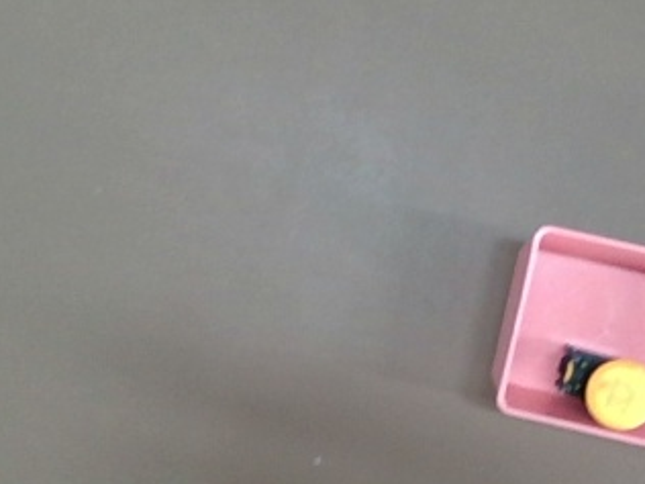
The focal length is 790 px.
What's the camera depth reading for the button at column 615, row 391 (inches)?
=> 17.0
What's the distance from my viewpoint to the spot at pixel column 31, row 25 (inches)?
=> 20.8
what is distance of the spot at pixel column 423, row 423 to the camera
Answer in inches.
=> 20.3
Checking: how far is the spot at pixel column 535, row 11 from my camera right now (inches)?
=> 20.3
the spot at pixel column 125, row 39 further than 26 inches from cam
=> Nope
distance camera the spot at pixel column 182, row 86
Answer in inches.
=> 20.6
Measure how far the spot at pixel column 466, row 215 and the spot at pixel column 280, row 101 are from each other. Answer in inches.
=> 5.6
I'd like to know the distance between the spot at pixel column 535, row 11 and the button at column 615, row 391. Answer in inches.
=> 9.8
